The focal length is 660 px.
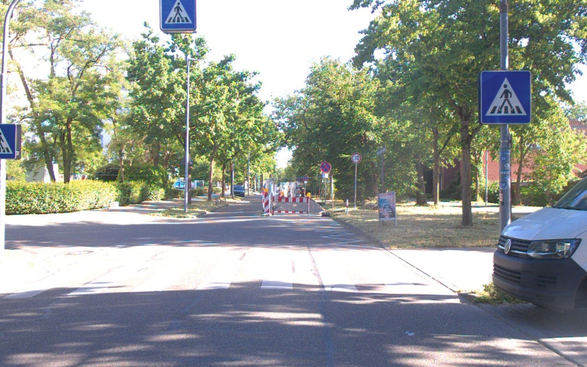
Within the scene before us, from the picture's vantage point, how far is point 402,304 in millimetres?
8712

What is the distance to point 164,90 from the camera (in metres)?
43.3

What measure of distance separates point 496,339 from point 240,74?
41.0m

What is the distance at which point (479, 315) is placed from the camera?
8025mm

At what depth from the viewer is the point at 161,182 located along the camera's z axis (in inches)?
2439

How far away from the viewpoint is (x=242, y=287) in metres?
9.92

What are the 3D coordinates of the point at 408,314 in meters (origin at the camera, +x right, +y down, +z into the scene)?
(1.41, 1.53, 8.04)

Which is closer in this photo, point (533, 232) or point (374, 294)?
point (533, 232)

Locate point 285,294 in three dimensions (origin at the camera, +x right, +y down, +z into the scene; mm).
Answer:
(-107, 1496, 9282)

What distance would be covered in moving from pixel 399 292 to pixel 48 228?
18879mm

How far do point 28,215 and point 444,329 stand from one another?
29816mm

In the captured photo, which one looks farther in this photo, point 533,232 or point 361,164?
point 361,164

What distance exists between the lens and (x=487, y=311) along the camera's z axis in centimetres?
847

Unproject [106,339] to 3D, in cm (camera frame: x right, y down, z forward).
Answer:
(-194, 154, 683)

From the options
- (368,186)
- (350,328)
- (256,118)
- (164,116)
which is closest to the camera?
(350,328)

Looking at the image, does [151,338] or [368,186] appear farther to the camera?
[368,186]

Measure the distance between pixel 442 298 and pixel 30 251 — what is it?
12.0 meters

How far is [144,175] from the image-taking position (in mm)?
58856

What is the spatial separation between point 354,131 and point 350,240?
24.0 metres

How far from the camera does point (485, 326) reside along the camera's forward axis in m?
7.47

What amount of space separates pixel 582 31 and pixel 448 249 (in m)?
6.71

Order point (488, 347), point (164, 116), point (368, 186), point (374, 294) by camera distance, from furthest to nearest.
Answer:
point (368, 186), point (164, 116), point (374, 294), point (488, 347)

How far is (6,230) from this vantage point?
77.9 ft
